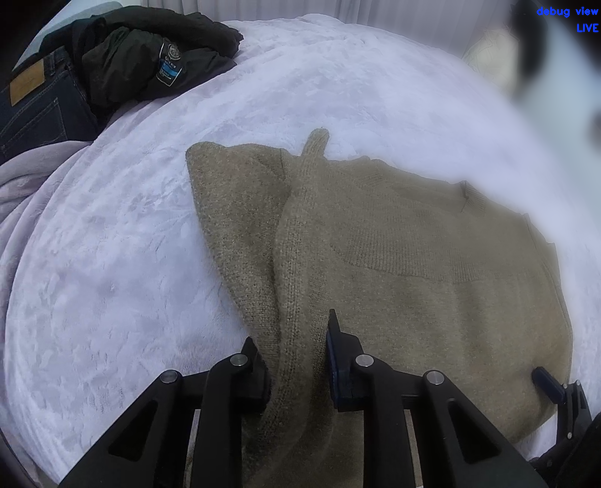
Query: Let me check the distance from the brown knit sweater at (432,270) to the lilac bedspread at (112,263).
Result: That's roughly 28.9 centimeters.
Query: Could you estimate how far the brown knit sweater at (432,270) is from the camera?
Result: It's about 17.0 centimeters away.
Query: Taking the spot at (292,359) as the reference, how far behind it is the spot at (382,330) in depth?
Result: 5.5 centimeters, approximately.
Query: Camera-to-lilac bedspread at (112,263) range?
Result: It's roughly 16.7 centimeters from the lens.
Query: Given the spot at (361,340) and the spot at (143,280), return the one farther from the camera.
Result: It's the spot at (143,280).
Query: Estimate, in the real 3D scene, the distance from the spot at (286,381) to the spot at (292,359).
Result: Around 1.0 centimeters.
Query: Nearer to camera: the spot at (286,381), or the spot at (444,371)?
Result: The spot at (286,381), I think.
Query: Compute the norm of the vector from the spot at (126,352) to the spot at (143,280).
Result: roughly 6.4 centimeters
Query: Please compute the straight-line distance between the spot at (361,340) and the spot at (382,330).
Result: I get 1.8 centimeters.
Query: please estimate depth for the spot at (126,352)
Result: I'd estimate 13.5 centimeters.
